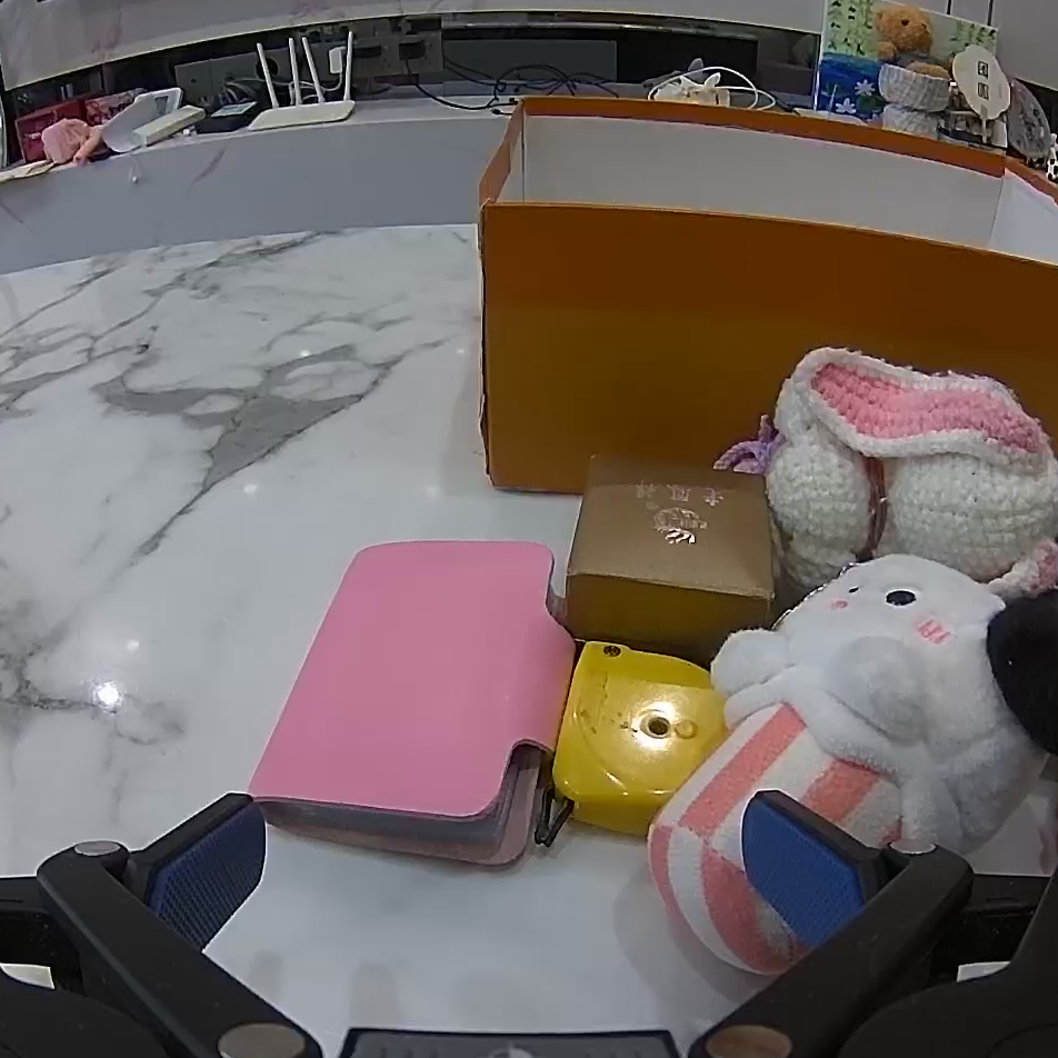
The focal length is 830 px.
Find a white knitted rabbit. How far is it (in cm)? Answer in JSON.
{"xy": [914, 466], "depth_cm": 20.7}
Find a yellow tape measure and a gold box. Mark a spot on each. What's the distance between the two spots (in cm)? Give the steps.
Yellow tape measure: pixel (630, 732), depth ~ 21.3 cm
Gold box: pixel (669, 555), depth ~ 22.7 cm
Gap across the image ~ 4.9 cm
Depth gap = 22.7 - 21.3 = 1.4 cm
Total distance = sqrt(gap across the image**2 + depth gap**2) = sqrt(4.9**2 + 1.4**2) = 5.1 cm
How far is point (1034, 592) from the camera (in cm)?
19.2
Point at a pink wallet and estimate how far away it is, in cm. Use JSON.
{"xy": [432, 688], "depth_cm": 22.6}
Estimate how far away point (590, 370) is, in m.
0.278
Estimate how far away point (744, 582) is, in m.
0.220
